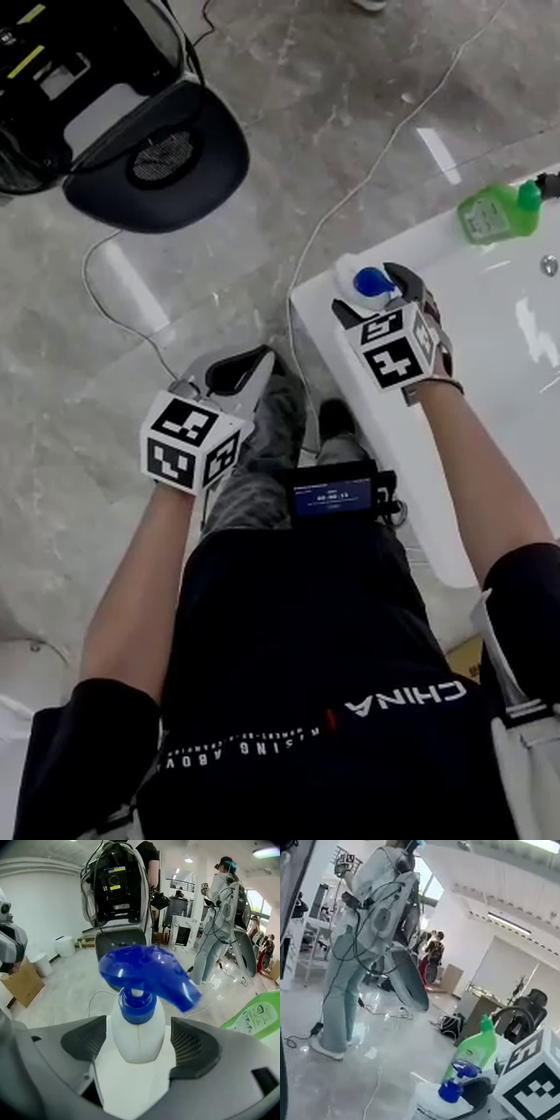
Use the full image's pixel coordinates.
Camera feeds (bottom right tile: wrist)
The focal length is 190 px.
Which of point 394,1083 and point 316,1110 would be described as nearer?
point 316,1110

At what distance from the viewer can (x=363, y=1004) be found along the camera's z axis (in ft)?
8.57

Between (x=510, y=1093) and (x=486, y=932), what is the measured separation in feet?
20.26

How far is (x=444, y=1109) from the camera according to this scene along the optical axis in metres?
0.21

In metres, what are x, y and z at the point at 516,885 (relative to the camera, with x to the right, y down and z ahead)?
(1.950, -2.157, 3.822)

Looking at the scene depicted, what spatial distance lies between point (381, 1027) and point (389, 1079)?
894 millimetres

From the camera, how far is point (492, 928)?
5711 mm

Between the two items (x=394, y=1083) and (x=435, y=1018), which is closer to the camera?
(x=394, y=1083)

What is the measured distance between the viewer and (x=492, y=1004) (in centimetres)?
239.6

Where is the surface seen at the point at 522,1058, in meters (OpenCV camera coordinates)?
(0.100, 0.071, 0.153)

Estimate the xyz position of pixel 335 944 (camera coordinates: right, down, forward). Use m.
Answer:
(-0.520, -0.237, 1.180)

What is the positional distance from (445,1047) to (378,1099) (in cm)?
141.7

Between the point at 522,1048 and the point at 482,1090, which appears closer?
the point at 522,1048

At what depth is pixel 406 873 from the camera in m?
1.11

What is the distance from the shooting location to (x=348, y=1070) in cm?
119.8

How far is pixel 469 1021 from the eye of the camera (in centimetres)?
241.4

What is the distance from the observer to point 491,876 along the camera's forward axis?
4.05 m

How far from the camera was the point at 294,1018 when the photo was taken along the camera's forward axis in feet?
5.12

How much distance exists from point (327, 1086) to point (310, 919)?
2.32 m

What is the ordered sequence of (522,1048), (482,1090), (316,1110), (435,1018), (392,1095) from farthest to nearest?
(435,1018), (392,1095), (316,1110), (482,1090), (522,1048)

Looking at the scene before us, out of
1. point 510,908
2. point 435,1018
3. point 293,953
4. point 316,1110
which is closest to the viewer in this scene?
point 316,1110

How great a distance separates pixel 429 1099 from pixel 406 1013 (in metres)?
2.74

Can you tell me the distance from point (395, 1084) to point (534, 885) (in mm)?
4225
